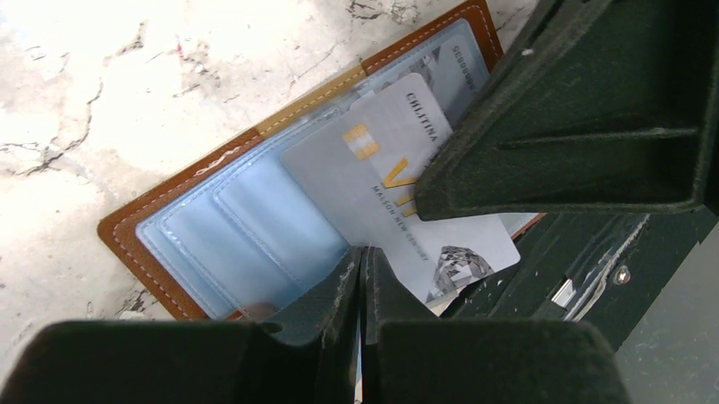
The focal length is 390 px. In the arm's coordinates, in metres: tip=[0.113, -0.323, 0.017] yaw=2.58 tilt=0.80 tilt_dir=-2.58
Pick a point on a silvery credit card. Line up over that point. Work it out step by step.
Silvery credit card: at (356, 164)
Where the gripper would land: (356, 250)
Offset right in the picture: about -0.004 m
Offset up in the picture: about 0.035 m
Picture right, in the arm's axes = (cos(yaw), sin(yaw)) = (cos(2.58), sin(2.58)) = (-0.846, 0.533)
Picture up, in the arm's axes = (-sin(yaw), cos(yaw)) = (-0.533, -0.846)
Move = offset right * picture right + offset up * picture up = -0.004 * (-0.846, 0.533) + 0.035 * (-0.533, -0.846) = (-0.015, -0.032) m
Goal = tip + move = (0.113, -0.323) + (-0.015, -0.032) = (0.098, -0.355) m
Length of the move = sqrt((-0.015)^2 + (-0.032)^2) = 0.035 m
Lined up before moving (within 0.02 m)? 0.035 >= 0.02, so no
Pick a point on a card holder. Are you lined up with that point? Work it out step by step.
Card holder: at (224, 239)
Where the gripper would land: (356, 250)
Offset right in the picture: about -0.049 m
Offset up in the picture: about 0.010 m
Picture right, in the arm's axes = (cos(yaw), sin(yaw)) = (cos(2.58), sin(2.58)) = (-0.846, 0.533)
Picture up, in the arm's axes = (-sin(yaw), cos(yaw)) = (-0.533, -0.846)
Move = offset right * picture right + offset up * picture up = -0.049 * (-0.846, 0.533) + 0.010 * (-0.533, -0.846) = (0.036, -0.035) m
Goal = tip + move = (0.113, -0.323) + (0.036, -0.035) = (0.149, -0.358) m
Length of the move = sqrt(0.036^2 + (-0.035)^2) = 0.050 m
Lined up (within 0.02 m)? 0.050 >= 0.02, so no
